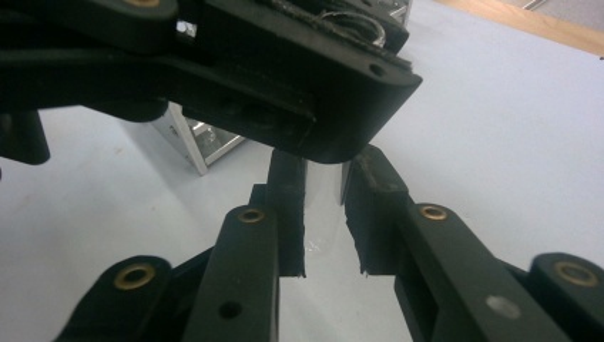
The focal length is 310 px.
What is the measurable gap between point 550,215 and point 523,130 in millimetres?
78

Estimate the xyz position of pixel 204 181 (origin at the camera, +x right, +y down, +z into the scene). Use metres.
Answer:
(-0.069, 0.008, 0.221)

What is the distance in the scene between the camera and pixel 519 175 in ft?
0.708

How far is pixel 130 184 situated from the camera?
0.222 meters

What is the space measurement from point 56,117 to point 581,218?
1.336ft

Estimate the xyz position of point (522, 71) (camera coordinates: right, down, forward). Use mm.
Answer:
(207, -93, 288)

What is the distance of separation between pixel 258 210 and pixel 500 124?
0.807 ft

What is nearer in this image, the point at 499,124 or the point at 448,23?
the point at 499,124

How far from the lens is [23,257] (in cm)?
19.0

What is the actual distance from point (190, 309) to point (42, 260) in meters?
0.188

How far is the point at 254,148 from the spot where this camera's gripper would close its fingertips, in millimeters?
137

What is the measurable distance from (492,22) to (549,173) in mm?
219

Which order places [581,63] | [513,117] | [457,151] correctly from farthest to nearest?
[581,63] > [513,117] > [457,151]

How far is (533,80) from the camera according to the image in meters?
0.280

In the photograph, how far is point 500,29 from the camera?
1.105 feet

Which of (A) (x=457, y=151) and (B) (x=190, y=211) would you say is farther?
(A) (x=457, y=151)

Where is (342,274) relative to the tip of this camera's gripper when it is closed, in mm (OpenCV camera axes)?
(15, 53, 66)

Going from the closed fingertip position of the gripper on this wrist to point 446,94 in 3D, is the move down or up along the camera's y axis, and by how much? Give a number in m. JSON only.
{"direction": "up", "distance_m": 0.073}

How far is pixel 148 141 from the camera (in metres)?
0.247

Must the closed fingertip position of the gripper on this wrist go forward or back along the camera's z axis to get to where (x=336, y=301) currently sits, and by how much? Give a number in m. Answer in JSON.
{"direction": "forward", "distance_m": 0.057}

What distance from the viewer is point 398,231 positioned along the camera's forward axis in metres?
0.079

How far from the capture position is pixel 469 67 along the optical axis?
295 mm

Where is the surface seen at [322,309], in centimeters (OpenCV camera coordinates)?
(1.1, 7.5, 16.7)

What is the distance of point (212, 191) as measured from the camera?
216mm

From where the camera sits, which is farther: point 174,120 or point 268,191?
point 174,120

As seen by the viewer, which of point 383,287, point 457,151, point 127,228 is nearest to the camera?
point 383,287

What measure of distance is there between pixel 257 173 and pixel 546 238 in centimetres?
18.9
